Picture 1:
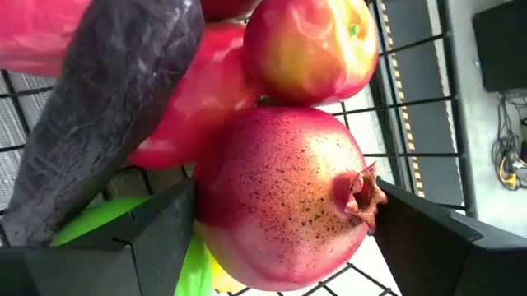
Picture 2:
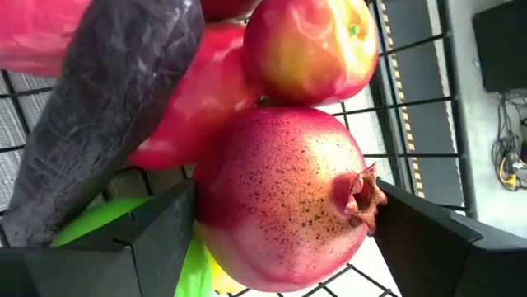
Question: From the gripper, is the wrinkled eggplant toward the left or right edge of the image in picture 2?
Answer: Left.

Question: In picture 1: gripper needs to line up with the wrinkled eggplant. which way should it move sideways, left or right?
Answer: Left.

